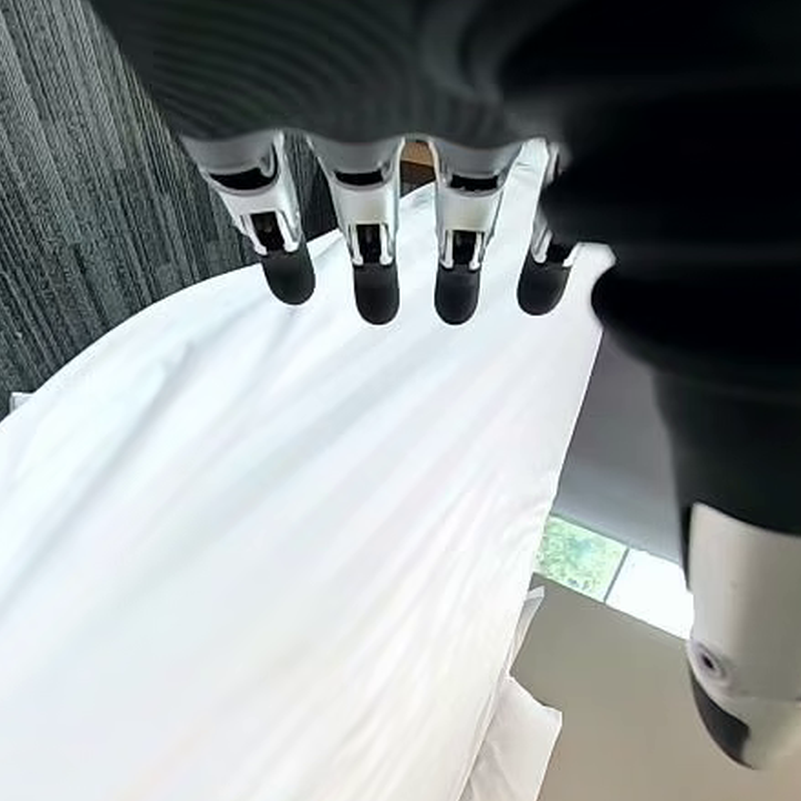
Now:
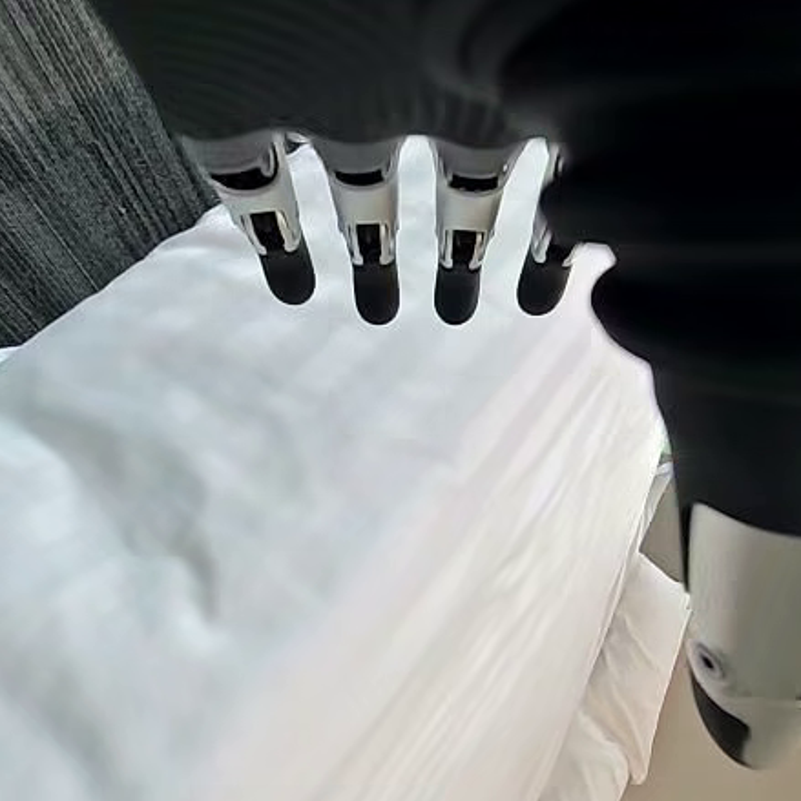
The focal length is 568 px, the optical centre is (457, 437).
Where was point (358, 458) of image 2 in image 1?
[209, 650]
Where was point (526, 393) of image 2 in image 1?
[376, 580]
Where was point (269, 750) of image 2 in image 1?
out of view
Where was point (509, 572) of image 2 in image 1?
[352, 740]
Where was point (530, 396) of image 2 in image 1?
[380, 582]
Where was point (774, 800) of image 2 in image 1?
out of view
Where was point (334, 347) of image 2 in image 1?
[204, 536]
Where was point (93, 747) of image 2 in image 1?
out of view
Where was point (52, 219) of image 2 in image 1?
out of view
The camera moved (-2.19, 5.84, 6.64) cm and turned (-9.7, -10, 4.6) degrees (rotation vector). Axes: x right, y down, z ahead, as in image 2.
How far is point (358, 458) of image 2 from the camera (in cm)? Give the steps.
In image 1: (209, 650)
Lens distortion: small
With the camera's turn undone = (209, 650) rotated by (9.7, 10, -4.6) degrees = (341, 551)
Disparity in y = 551 - 458 = 93 px
Pixels from centre = 551 - 437 = 114 px
Depth = (focal length * move down - pixels from centre * move ahead) / disparity = (568 * 5.84 - 114 * 6.64) / 93 = (3317.12 - 756.96) / 93 = 2560.16 / 93 = 27.5 cm
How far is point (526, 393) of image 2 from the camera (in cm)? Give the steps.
In image 1: (376, 580)
Lens distortion: small
With the camera's turn undone = (376, 580) rotated by (9.7, 10, -4.6) degrees = (484, 482)
Disparity in y = 482 - 393 = 89 px
Pixels from centre = 482 - 437 = 45 px
Depth = (focal length * move down - pixels from centre * move ahead) / disparity = (568 * 5.84 - 45 * 6.64) / 89 = (3317.12 - 298.8) / 89 = 3018.32 / 89 = 33.9 cm
